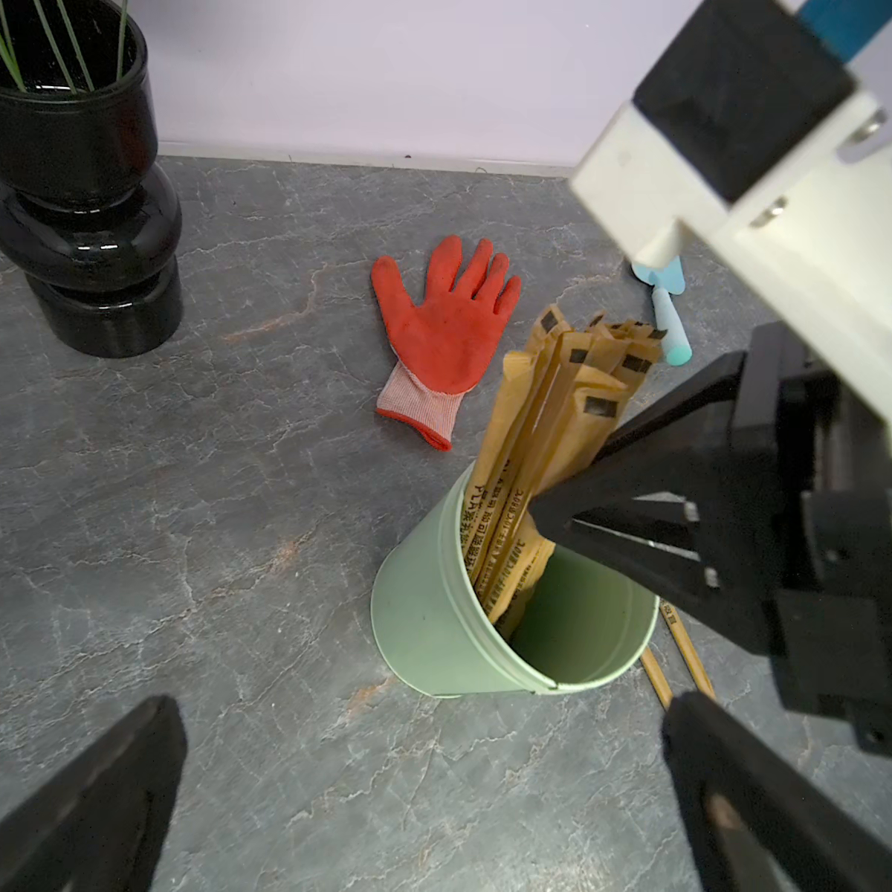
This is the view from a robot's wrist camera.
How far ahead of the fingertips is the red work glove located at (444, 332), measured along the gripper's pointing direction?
38.0cm along the approach axis.

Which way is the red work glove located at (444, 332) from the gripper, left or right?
Easy: right.

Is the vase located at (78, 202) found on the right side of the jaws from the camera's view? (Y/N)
N

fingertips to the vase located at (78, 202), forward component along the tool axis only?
The vase located at (78, 202) is 22.2cm ahead.

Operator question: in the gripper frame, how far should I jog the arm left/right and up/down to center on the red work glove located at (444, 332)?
You'd move 2.8cm right and 3.5cm down.

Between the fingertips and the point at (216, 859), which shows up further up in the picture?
The fingertips are further up in the picture.

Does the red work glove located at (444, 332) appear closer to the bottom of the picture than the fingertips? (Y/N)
N.

